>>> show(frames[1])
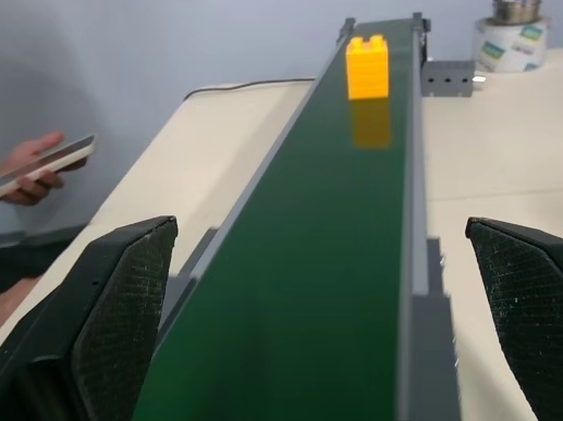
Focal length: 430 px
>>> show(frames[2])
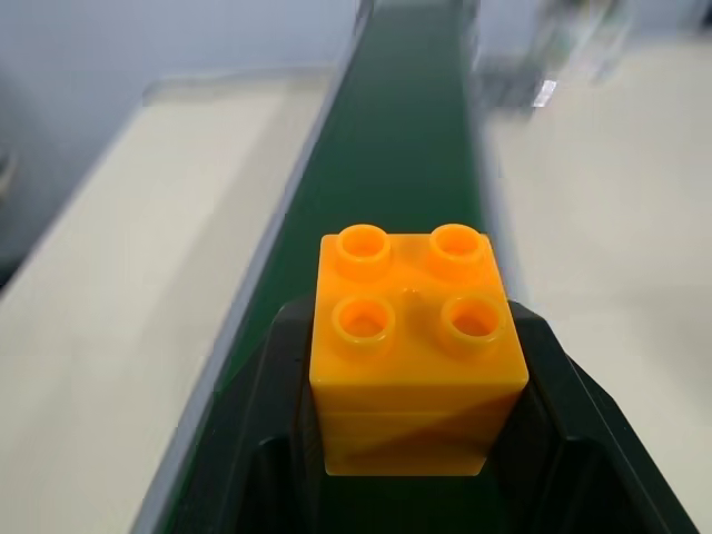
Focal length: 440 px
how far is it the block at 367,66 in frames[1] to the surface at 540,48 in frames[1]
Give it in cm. 35.6
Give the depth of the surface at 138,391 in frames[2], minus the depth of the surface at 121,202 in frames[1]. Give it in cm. -19.3
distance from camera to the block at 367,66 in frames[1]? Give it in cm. 32.1
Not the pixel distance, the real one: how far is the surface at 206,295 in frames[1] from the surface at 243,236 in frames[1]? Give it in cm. 4.1
